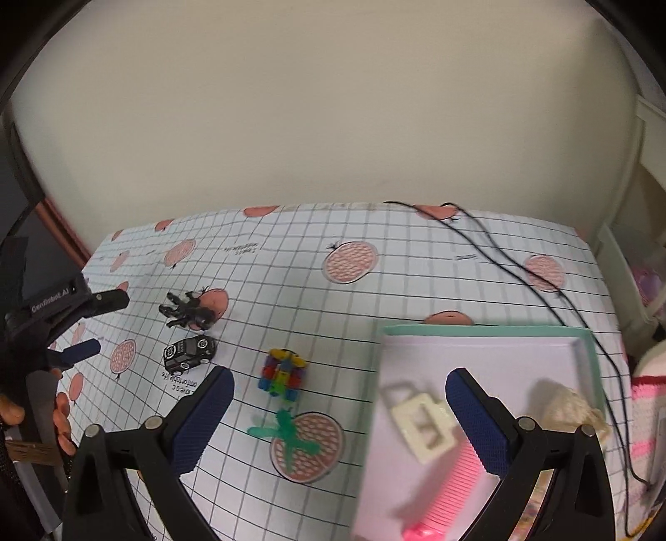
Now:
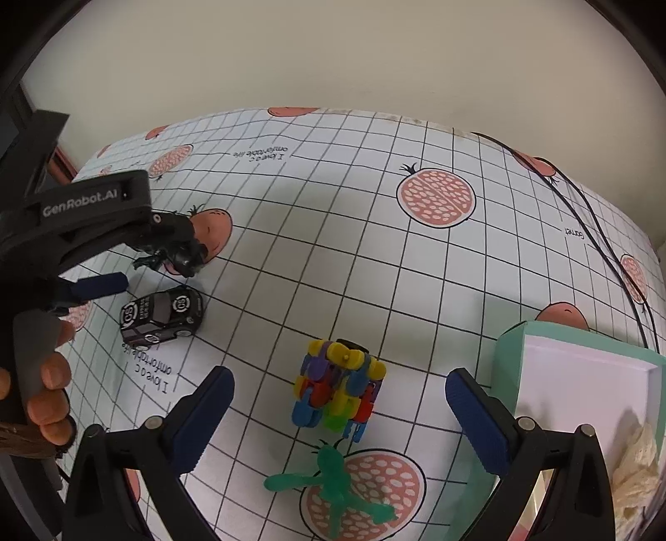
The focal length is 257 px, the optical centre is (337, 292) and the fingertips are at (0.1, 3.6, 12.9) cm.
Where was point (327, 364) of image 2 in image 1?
[271, 358]
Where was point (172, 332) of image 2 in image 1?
[197, 360]
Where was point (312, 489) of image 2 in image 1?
[277, 441]
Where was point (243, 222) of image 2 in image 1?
[234, 296]
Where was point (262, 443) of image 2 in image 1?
[247, 415]
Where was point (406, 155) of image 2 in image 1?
[332, 236]
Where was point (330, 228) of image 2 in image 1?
[283, 294]
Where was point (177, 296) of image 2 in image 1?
[200, 339]
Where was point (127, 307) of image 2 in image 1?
[168, 348]
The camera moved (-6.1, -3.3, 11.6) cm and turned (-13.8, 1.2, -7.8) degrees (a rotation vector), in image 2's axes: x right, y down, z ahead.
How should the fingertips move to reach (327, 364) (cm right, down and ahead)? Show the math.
Same point in image 1: (271, 358)
Lens distortion: small
Without the rotation = (271, 358) rotated by (13.8, -1.2, 7.8) degrees = (263, 285)
Shift in y = 285 − 364 = -79 px
Pixels from centre = 285 − 292 = -7 px
Depth = (focal length × move down − pixels from centre × move ahead) ÷ shift = (257 × (-3.3) − (-7) × 11.6) ÷ (-79) = (-848.1 − (-81.2)) ÷ (-79) = -766.9 ÷ (-79) = 9.7 cm
Right of the camera = (x − centre x) × depth ÷ focal length = (327 − 337) × 9.7 ÷ 257 = -0.4 cm
Down from the camera = (y − centre y) × depth ÷ focal length = (364 − 292) × 9.7 ÷ 257 = 2.7 cm
From the fingertips = (right, down, depth) − fingertips = (-0.4, 2.7, 9.7) − (0.1, 3.6, 12.9) = (-0.5, -0.9, -3.2) cm
Would closing now pinch that exact spot? maybe
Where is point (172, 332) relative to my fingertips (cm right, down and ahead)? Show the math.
Same point in image 1: (197, 360)
Lens distortion: too large to triangulate
Depth ≈ 14.2 cm
Right of the camera ≈ -10.8 cm
Down from the camera ≈ 2.6 cm
From the fingertips = (right, down, depth) − fingertips = (-10.8, 2.6, 14.2) − (0.1, 3.6, 12.9) = (-10.9, -1.0, 1.3) cm
Would closing now pinch that exact spot? no
